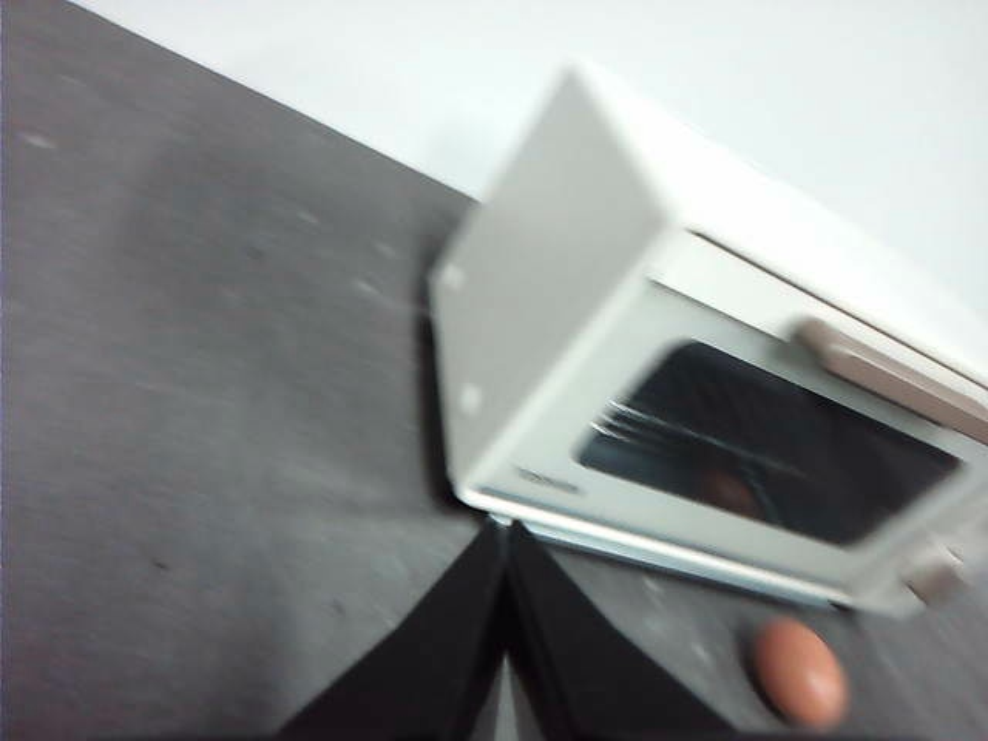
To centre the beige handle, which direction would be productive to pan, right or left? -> Right.
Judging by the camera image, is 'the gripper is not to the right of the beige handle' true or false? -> True.
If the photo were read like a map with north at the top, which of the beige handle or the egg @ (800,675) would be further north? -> The beige handle.
